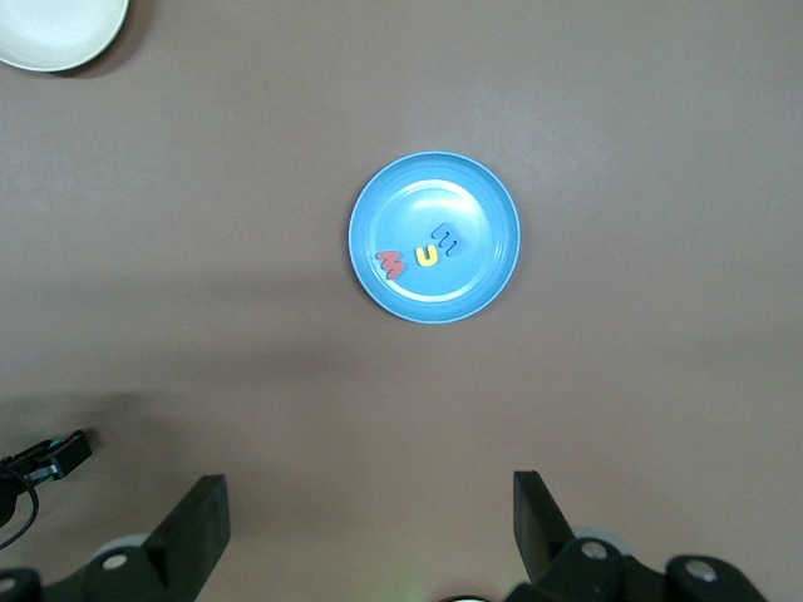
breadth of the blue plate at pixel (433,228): 198 millimeters
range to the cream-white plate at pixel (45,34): 530 millimeters
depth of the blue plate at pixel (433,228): 575 millimeters
